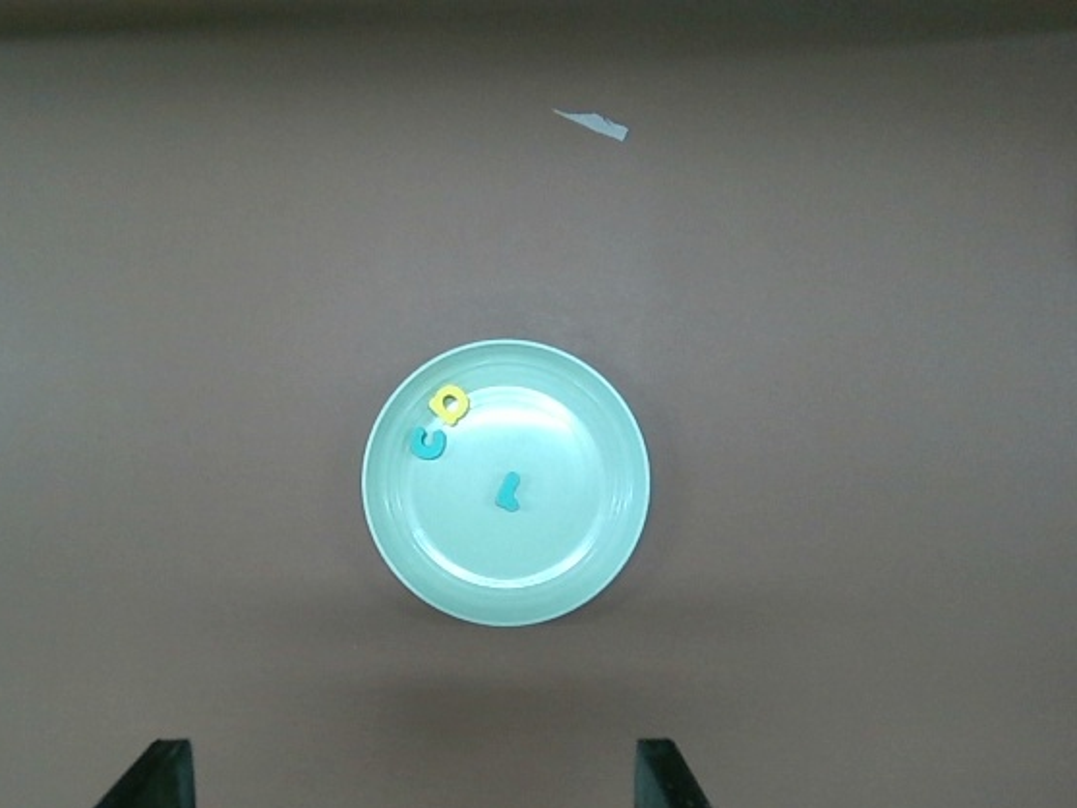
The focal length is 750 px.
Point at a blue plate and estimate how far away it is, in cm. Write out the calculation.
Pixel: (507, 526)
Edges: (362, 483), (648, 483)
Apparent size = 648 - 362 = 286 px
Actual size ~ 19.8 cm
Depth = focal length * actual size / apparent size = 750 * 19.8 / 286 = 51.9 cm
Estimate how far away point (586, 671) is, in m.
0.541
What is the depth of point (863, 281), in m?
0.518
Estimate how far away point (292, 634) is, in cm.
55.7
